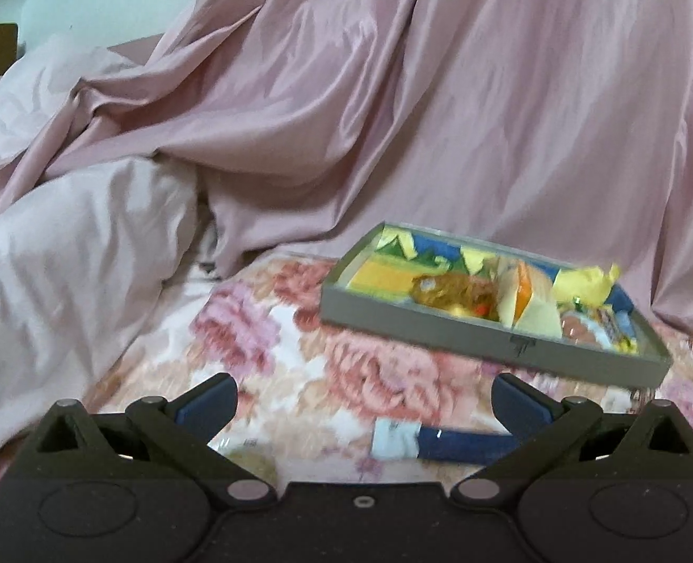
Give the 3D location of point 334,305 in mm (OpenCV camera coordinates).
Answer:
(-10, 22, 349)

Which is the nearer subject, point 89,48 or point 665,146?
point 665,146

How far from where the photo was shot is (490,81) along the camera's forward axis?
0.535 m

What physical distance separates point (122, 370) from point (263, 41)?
455mm

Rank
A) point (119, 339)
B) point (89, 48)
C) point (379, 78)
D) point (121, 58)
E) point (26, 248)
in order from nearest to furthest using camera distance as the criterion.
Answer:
point (26, 248) < point (119, 339) < point (379, 78) < point (89, 48) < point (121, 58)

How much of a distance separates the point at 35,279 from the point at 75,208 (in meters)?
0.075

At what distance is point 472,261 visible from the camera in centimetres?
53.1

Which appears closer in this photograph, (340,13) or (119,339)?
(119,339)

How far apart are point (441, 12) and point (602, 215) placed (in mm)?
415

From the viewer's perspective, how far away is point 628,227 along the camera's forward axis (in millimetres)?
560

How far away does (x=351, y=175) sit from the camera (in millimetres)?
532

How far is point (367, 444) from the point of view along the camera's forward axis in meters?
0.316

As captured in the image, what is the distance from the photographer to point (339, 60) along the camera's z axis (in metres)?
0.458

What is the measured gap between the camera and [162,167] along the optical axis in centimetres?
36.7

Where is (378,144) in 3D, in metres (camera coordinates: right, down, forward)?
(0.042, -0.182, 0.501)

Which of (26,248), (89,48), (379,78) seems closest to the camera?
(26,248)

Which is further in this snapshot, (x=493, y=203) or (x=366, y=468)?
(x=493, y=203)

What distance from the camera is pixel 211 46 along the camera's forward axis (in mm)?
436

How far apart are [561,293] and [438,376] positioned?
0.873ft

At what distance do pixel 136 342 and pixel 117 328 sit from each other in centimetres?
3.2

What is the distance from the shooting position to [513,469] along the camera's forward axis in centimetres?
6.2

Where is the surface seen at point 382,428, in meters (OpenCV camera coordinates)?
(0.030, 0.127, 0.325)

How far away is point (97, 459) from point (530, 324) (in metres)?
0.331
